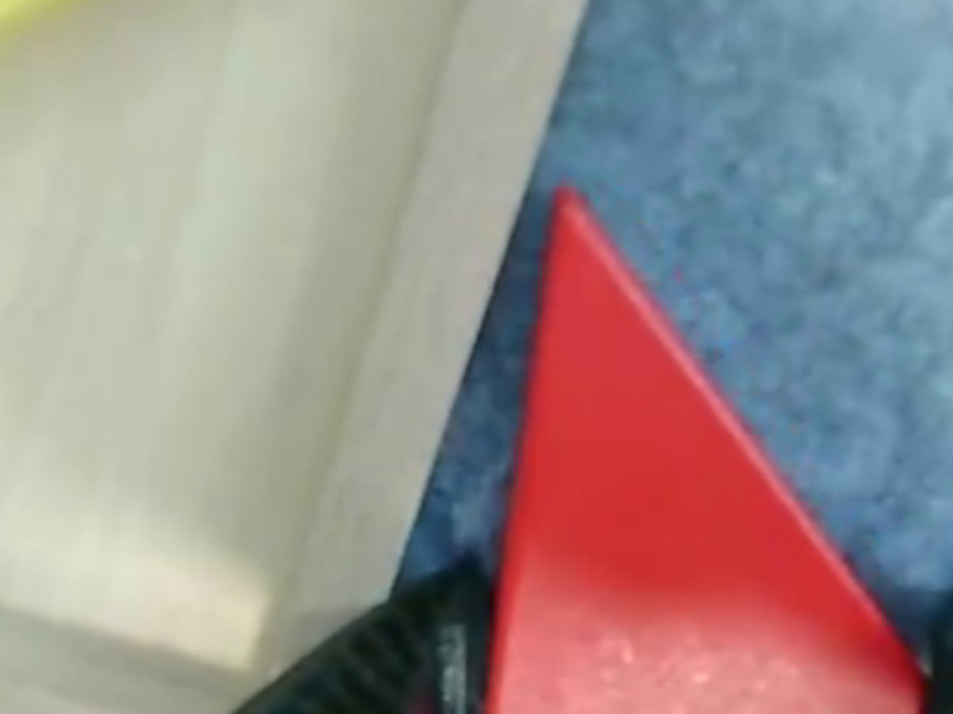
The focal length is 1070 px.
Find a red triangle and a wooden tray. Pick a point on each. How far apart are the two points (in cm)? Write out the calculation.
Red triangle: pixel (698, 669), depth ≈ 11.1 cm
Wooden tray: pixel (137, 287), depth ≈ 10.6 cm
Offset across the image ≈ 6.8 cm
Depth offset = 11.1 − 10.6 = 0.5 cm
Distance = √(offset across the image² + depth offset²) = √(6.8² + 0.5²) = 6.8 cm
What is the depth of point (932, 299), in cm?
10.8
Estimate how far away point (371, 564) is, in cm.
11.4
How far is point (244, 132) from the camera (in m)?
0.10
